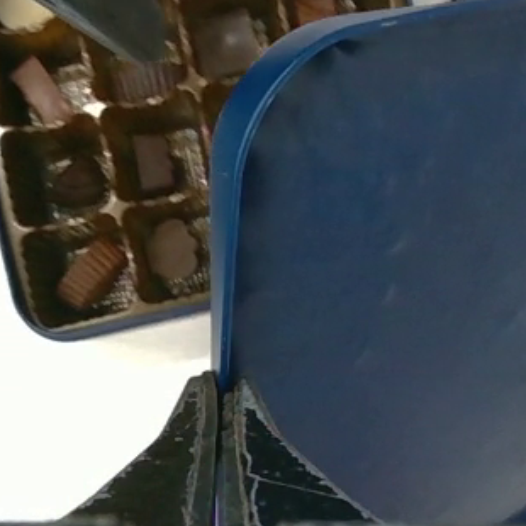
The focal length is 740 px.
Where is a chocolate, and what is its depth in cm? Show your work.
Location: (224, 38)
Opposite edges: (197, 55), (255, 36)
Size in pixels = sqrt((255 - 197)^2 + (55 - 36)^2) = 61 px
Physical size: about 2.7 cm
Distance = focal length * physical size / size in pixels = 740 * 2.7 / 61 = 32.8 cm
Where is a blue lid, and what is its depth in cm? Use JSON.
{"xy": [514, 165], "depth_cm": 15.3}
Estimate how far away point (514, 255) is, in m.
0.167
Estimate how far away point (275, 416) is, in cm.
15.8
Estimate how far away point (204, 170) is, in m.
0.330
